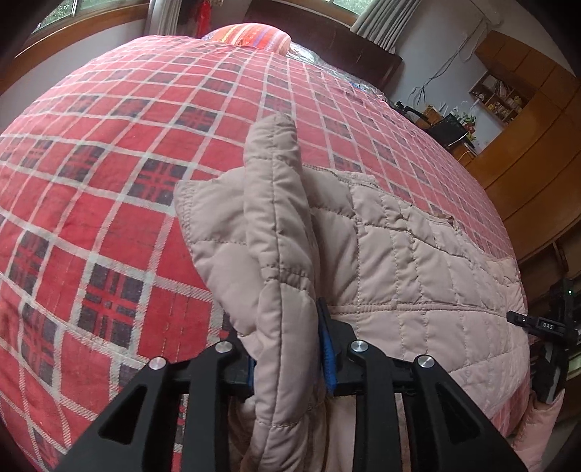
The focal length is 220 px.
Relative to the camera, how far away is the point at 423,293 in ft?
0.515

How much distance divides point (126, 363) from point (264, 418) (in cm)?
8.8

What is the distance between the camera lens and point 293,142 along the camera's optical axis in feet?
0.428

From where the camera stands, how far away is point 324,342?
0.083 m

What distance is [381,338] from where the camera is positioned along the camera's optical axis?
13.1 cm

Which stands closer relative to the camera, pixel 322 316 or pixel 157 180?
pixel 322 316

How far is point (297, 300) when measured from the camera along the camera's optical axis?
85 millimetres

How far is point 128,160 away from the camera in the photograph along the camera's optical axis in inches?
5.71

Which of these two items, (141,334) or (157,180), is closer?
(141,334)

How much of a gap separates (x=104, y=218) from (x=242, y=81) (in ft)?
0.967

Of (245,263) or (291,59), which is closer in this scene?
(245,263)

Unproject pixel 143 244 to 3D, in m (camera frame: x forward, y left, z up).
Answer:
(0.124, 0.098, -0.001)

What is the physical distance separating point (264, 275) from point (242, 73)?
0.382 m

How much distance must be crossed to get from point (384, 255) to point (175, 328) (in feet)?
0.498

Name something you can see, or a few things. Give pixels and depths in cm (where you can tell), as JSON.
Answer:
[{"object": "red plaid blanket", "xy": [108, 163], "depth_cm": 13.6}, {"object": "beige quilted jacket", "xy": [399, 254], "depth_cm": 16.5}, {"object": "striped pillow", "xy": [251, 35]}]

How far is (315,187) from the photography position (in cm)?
16.0

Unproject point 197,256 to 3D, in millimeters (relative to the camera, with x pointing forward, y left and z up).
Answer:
(102, 45, -7)

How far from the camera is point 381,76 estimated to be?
194.5cm
